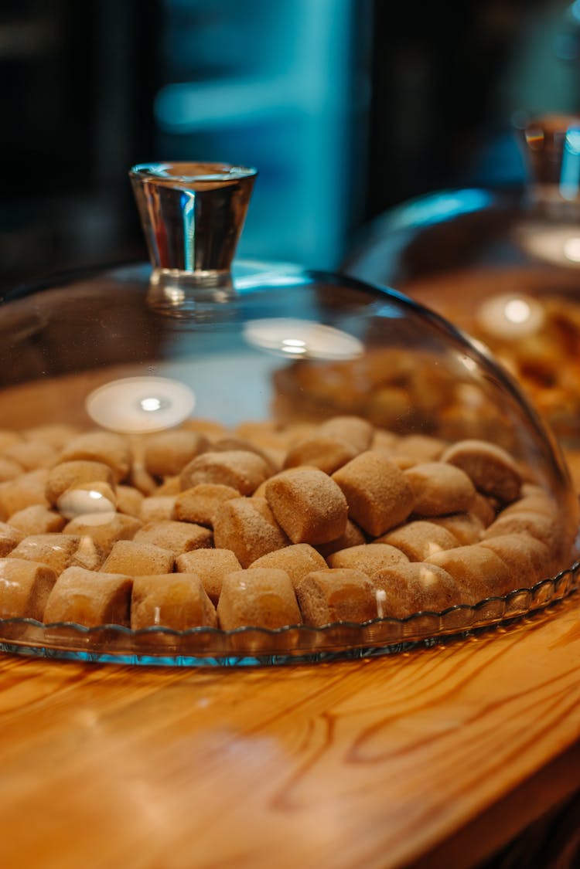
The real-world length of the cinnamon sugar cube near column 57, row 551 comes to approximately 3 cm.
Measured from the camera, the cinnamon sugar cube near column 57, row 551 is 68 cm away.
